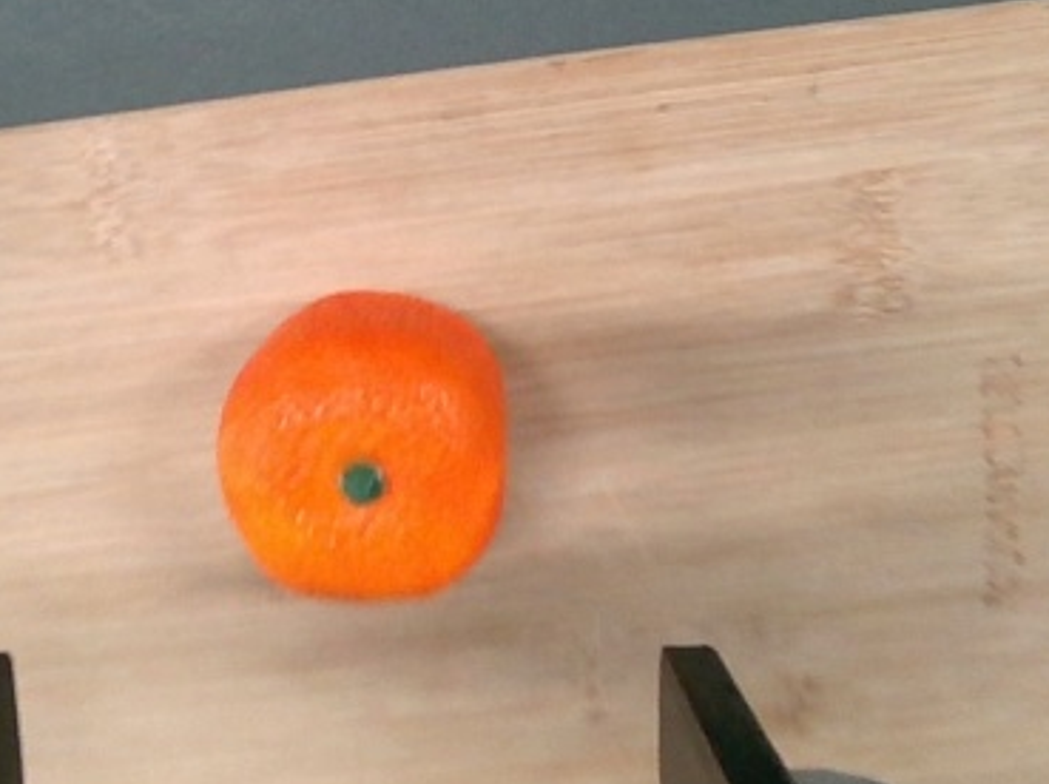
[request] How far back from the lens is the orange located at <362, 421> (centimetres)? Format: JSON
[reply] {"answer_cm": 22}
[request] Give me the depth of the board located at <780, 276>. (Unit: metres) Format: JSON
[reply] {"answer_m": 0.27}
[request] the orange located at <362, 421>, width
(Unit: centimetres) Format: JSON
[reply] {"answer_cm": 6}
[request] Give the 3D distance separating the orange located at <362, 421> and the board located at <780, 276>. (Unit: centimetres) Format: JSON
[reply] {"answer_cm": 11}
